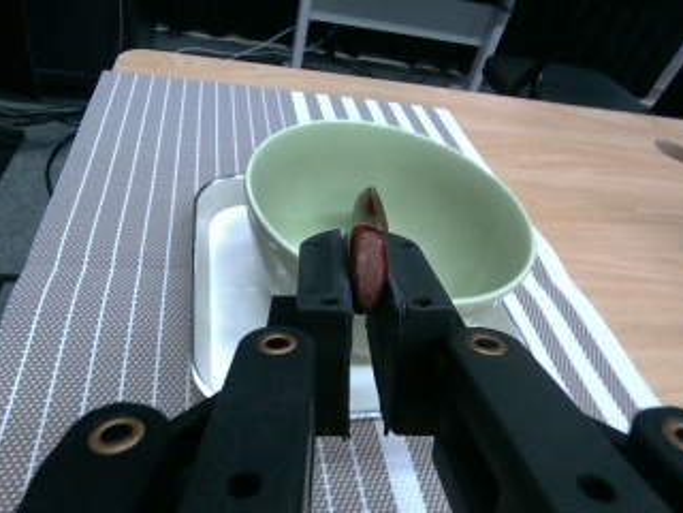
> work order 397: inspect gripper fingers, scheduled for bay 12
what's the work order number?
the work order number is 397.
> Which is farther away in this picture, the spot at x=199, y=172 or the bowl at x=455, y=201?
spot at x=199, y=172
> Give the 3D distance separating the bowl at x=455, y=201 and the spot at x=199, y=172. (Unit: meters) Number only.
0.160
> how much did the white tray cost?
can't tell from the photo
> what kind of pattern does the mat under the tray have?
it has white stripes running over a greyish woven-looking background.
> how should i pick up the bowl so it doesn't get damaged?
grip the rim gently, keep it level
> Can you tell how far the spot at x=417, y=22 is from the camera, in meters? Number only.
1.767
